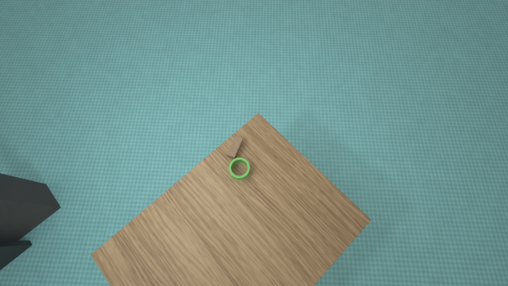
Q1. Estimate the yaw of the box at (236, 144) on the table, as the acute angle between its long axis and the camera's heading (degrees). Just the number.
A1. 23

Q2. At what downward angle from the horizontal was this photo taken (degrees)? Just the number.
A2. 70

